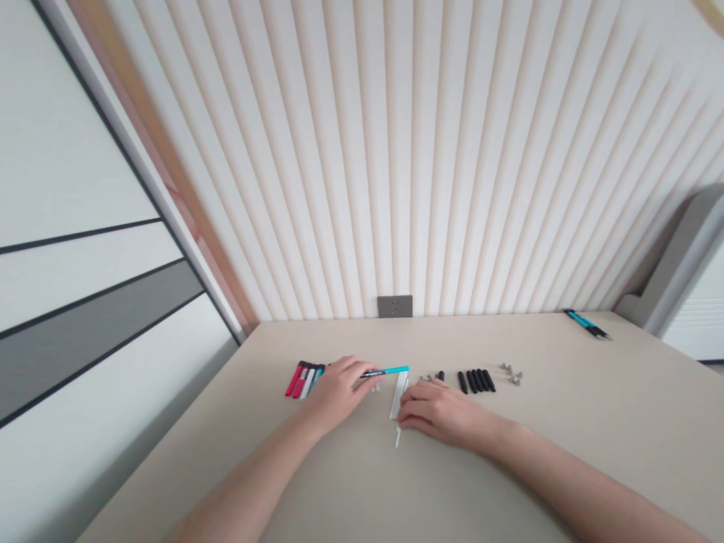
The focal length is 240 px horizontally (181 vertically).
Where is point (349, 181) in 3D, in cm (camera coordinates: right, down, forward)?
(-2.2, -21.6, 43.0)

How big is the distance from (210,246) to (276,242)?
13.7 cm

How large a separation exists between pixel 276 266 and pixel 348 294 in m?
0.184

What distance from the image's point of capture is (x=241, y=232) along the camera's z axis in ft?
1.666

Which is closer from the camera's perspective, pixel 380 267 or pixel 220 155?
pixel 220 155

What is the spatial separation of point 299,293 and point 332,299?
0.265ft

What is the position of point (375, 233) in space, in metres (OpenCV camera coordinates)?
(0.030, -0.105, 0.492)

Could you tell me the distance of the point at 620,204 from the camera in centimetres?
42.0

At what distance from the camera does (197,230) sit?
0.514m

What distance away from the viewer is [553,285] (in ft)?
1.801

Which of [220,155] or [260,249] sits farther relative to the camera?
[260,249]

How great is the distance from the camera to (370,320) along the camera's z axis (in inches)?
25.03

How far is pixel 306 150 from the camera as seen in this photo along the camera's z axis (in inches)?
15.89

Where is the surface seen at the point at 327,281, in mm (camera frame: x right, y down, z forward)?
(-78, 29, 575)

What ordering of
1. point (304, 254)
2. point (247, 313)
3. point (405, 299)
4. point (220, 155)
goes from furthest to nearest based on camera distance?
point (247, 313) > point (405, 299) > point (304, 254) > point (220, 155)

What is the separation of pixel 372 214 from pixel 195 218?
341 mm

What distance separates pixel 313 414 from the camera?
1.086 ft

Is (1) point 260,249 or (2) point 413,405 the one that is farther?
(1) point 260,249

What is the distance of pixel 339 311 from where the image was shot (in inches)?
25.12

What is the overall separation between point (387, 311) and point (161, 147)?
588mm

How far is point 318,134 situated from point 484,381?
2.034 feet

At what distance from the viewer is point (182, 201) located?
1.566ft

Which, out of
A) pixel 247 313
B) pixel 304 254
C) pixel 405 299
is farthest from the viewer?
pixel 247 313
